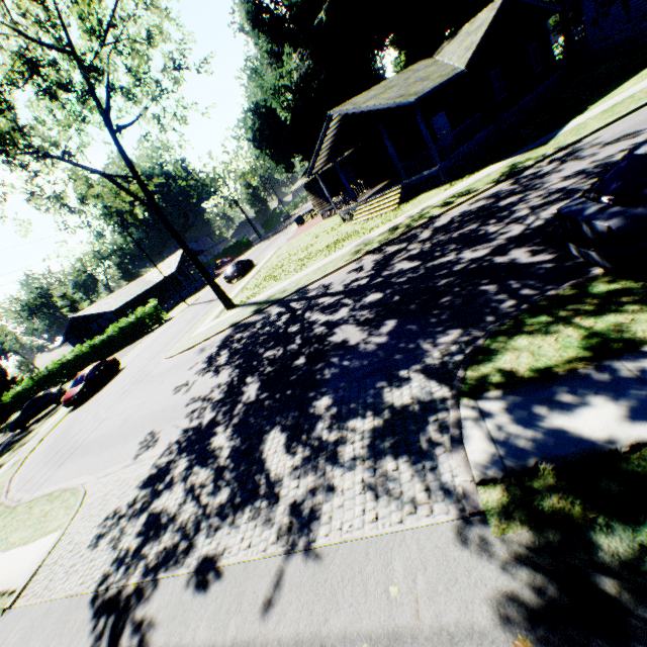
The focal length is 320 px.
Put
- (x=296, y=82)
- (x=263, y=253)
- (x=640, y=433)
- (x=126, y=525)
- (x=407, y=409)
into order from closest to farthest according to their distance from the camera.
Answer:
(x=640, y=433) → (x=407, y=409) → (x=126, y=525) → (x=296, y=82) → (x=263, y=253)

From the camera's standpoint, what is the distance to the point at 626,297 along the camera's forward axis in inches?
187

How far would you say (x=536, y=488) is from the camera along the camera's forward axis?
3381 mm

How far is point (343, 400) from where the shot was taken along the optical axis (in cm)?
655

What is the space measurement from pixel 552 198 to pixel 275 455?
995cm

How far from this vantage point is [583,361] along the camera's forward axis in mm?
4277

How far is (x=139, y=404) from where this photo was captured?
14.9m

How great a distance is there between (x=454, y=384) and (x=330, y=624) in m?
3.48

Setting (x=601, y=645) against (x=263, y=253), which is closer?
(x=601, y=645)

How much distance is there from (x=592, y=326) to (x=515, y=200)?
24.5ft

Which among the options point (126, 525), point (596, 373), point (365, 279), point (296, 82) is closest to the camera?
point (596, 373)

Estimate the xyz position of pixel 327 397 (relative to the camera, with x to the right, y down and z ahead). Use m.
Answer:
(0.08, 1.60, 6.97)

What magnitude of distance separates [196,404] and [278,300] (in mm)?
7187

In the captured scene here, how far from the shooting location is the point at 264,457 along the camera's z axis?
250 inches

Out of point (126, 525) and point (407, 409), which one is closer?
point (407, 409)

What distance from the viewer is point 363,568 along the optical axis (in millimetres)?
3746

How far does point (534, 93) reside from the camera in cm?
2175

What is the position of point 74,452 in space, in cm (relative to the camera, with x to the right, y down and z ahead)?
(-1093, 565, 1419)

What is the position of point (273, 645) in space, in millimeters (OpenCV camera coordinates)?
(-556, 3579, 3596)

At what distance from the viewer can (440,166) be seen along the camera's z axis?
17.4m

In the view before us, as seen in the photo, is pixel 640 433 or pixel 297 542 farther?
pixel 297 542

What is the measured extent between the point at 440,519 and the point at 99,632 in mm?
5694

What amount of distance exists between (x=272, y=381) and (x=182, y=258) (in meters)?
51.7
